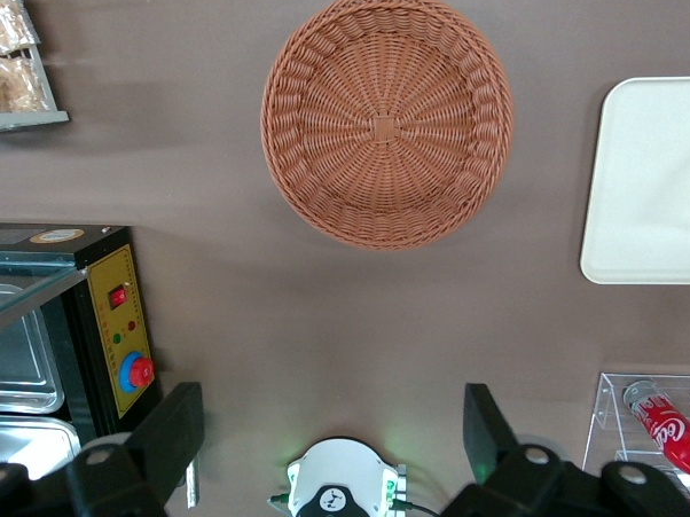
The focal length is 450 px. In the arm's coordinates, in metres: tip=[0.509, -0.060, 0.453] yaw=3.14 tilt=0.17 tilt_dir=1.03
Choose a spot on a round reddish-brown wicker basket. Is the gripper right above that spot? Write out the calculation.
Round reddish-brown wicker basket: at (385, 118)
Where the gripper would land: (386, 185)
Error right in the picture: about -0.001 m
Error up in the picture: about 0.085 m
Picture right, in the arm's axes = (cos(yaw), sin(yaw)) = (cos(3.14), sin(3.14)) = (-1.000, 0.002)
Picture up, in the arm's axes = (-sin(yaw), cos(yaw)) = (-0.002, -1.000)
Move = error right * picture right + error up * picture up = -0.001 * (-1.000, 0.002) + 0.085 * (-0.002, -1.000) = (0.001, -0.085) m
Goal = tip + move = (0.509, -0.060) + (0.001, -0.085) = (0.510, -0.145) m
Distance to move = sqrt(0.001^2 + (-0.085)^2) = 0.085 m
Lined up (within 0.02 m)? 0.085 >= 0.02, so no
